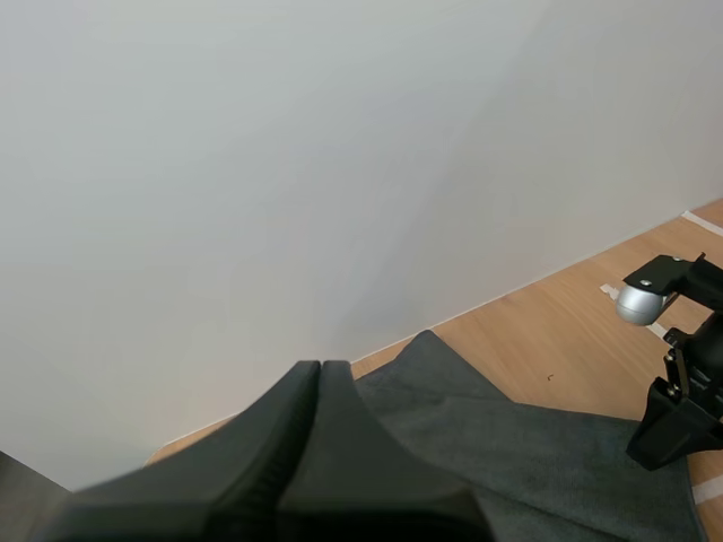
Measured from the camera, the spot at <517, 18> is 414mm away.
Measured from the camera, the spot at <23, 185> is 393mm away.
Measured from the camera, the spot at <80, 483> is 621mm away.
Measured from the camera, the spot at <328, 328> is 568mm away.
Measured from the camera, the spot at <57, 251> is 434mm away.
Measured from the camera, the spot at <578, 218> is 562mm away.
